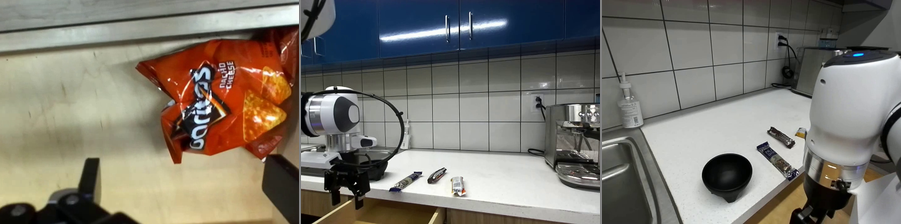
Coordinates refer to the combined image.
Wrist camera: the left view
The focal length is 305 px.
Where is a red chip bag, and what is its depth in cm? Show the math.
Pixel: (225, 101)
Opposite edges: (220, 39), (240, 147)
Apparent size = sqrt((240 - 220)**2 + (147 - 39)**2) = 110 px
Real size ~ 9.5 cm
Depth = focal length * real size / apparent size = 305 * 9.5 / 110 = 26.3 cm
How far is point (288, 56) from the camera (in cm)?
25.1
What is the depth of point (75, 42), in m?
0.199
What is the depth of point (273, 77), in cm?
24.6
